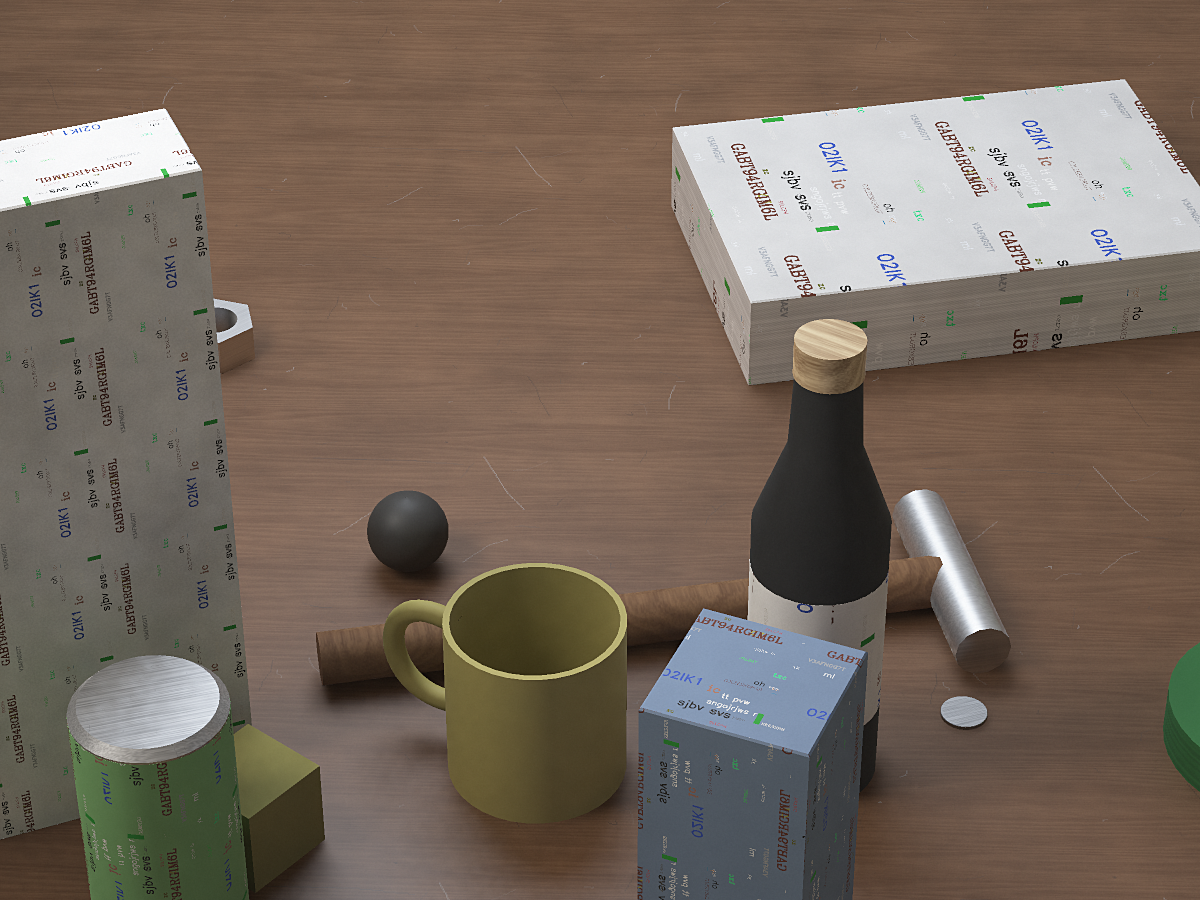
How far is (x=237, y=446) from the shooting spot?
63.15 inches

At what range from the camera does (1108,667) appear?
146.0cm

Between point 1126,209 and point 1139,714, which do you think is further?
point 1126,209

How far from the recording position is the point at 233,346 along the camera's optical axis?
1653 millimetres

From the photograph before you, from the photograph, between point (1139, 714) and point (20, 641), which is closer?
point (20, 641)

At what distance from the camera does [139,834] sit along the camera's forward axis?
1.254 m

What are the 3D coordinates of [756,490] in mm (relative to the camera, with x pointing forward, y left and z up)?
(1573, -79, -21)

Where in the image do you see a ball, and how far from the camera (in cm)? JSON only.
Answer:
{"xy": [407, 531], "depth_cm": 149.3}

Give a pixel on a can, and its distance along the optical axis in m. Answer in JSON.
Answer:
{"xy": [157, 782], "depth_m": 1.238}

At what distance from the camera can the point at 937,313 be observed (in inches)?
64.74

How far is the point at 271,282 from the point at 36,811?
448mm

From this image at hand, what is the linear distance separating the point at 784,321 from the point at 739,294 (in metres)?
0.031

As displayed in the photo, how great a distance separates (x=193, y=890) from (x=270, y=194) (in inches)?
24.54

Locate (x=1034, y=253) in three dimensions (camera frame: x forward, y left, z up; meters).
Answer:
(1.653, -0.232, 0.105)

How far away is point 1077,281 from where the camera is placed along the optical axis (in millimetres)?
1651

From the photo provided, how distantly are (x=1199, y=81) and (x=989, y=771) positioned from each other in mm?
660

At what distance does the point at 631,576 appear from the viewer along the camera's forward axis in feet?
4.975

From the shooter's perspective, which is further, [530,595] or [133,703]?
[530,595]

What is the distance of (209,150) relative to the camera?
184.6 cm
